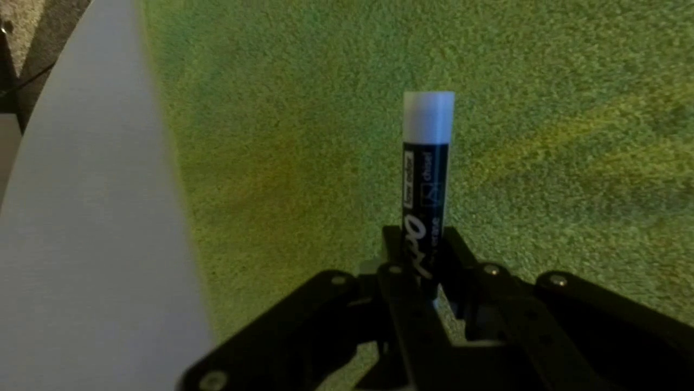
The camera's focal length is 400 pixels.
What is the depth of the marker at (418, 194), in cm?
14.9
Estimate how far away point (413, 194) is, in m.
0.146
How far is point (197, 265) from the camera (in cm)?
27.7
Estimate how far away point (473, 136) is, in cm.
18.5
